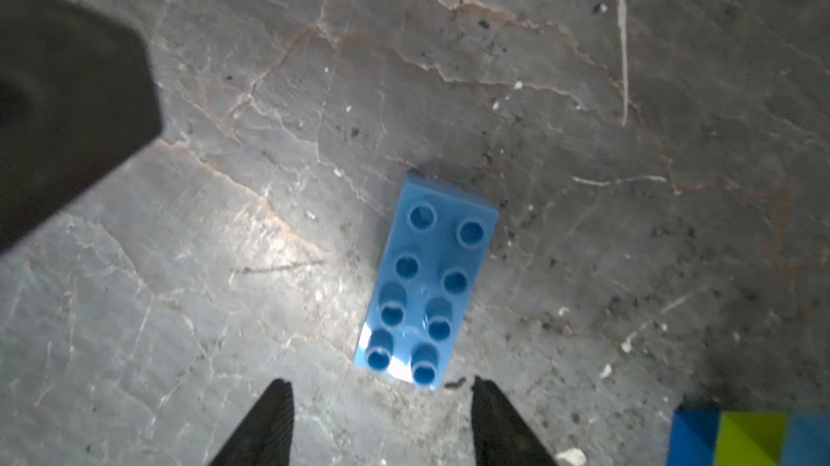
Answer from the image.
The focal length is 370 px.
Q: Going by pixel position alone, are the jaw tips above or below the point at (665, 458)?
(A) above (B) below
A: A
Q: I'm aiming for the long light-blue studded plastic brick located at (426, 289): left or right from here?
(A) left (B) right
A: B
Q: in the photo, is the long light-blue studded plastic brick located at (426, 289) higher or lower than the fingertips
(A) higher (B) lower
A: A
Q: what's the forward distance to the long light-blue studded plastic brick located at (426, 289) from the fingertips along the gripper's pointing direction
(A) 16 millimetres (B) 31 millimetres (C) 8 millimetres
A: B
